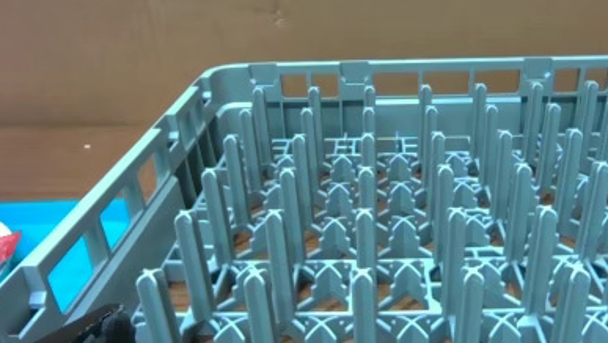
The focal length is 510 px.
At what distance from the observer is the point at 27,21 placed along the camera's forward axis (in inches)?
25.62

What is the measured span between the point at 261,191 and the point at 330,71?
14.1 cm

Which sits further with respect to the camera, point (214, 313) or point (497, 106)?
point (497, 106)

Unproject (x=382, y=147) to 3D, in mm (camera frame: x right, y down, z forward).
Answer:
(85, -26, 537)

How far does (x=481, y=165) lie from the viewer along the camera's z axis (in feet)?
1.54

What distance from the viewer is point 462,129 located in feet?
1.72

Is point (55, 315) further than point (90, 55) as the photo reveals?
No

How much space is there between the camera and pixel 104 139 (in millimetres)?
662

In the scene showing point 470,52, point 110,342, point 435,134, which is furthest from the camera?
point 470,52

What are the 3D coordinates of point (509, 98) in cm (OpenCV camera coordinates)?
(21.6, -7.6, 50.8)

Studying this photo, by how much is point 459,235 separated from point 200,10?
0.43m

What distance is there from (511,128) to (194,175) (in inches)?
12.74

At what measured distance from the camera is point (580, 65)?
48.5cm

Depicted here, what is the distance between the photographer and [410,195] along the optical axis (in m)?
0.43

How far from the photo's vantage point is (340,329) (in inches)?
12.68

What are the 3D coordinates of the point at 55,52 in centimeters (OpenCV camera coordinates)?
(-30.0, -14.7, 66.4)

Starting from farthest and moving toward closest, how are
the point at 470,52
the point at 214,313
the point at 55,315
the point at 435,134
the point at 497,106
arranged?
1. the point at 470,52
2. the point at 497,106
3. the point at 435,134
4. the point at 214,313
5. the point at 55,315

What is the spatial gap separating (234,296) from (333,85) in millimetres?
255

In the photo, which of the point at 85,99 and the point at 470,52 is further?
the point at 85,99

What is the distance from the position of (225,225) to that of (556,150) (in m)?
0.34

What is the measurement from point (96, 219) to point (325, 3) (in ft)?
1.21

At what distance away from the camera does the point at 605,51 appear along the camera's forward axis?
54.6 cm

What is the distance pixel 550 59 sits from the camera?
19.09 inches
